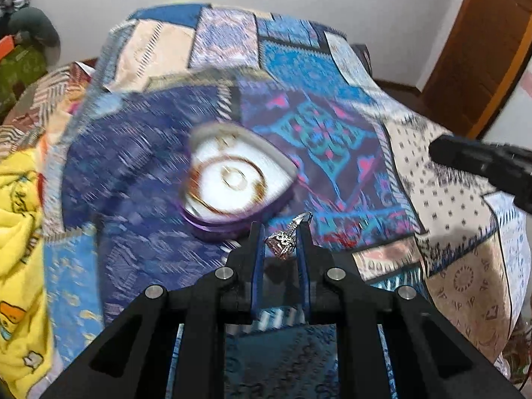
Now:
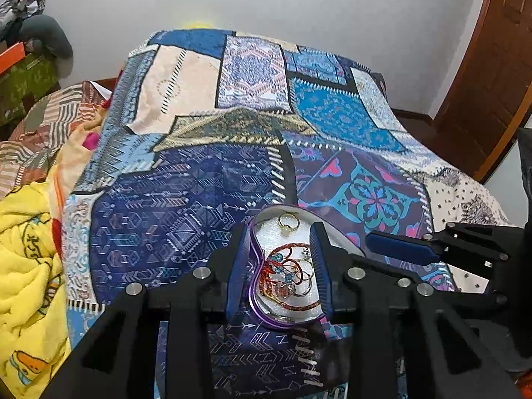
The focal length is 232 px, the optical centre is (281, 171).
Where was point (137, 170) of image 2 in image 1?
[107, 113]
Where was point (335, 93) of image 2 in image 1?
[307, 54]
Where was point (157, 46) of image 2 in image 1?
[135, 21]
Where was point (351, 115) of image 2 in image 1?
[321, 73]
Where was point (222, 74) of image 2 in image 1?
[195, 41]
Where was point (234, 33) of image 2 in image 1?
[209, 5]
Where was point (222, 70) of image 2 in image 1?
[196, 37]
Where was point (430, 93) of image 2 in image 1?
[418, 66]
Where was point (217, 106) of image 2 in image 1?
[188, 67]
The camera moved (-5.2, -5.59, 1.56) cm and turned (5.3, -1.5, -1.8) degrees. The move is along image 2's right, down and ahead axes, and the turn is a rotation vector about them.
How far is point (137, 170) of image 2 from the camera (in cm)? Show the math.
In image 1: (107, 113)
Lens distortion: too large to triangulate
Estimated depth ≈ 21.4 cm
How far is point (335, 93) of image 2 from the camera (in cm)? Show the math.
In image 1: (307, 54)
Lens distortion: too large to triangulate
Estimated depth ≈ 60.4 cm
